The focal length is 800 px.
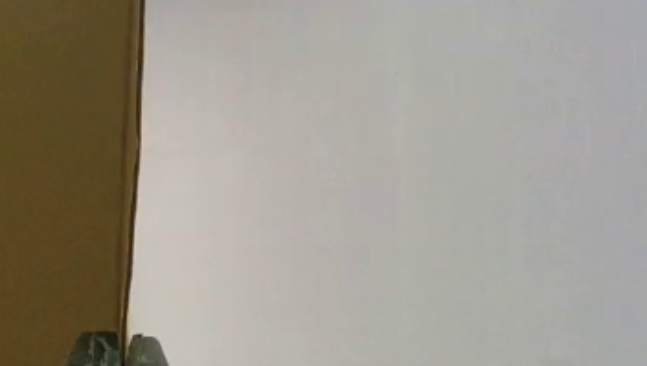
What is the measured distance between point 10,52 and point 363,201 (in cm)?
34.3

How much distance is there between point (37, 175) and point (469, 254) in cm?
35.5

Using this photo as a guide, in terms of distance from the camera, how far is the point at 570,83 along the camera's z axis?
1.623 feet

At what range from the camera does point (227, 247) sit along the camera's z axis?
0.556 meters

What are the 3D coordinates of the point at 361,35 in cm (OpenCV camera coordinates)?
(2.1, -9.3, 53.3)

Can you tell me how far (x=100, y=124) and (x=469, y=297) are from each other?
0.358 m

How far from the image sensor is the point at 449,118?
0.515 metres

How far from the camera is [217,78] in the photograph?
0.562m

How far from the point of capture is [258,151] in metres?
0.552

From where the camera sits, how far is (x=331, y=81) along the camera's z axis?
0.538 metres

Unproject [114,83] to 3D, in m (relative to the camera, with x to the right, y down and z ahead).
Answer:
(-0.050, -0.024, 0.190)

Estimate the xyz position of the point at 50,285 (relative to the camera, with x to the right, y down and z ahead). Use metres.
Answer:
(-0.066, 0.025, 0.184)

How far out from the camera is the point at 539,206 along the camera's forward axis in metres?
0.497

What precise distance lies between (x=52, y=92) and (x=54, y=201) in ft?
0.095

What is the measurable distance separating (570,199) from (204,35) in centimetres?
25.9

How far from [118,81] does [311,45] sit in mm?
362

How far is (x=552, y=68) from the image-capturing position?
0.498 metres

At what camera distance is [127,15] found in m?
0.194
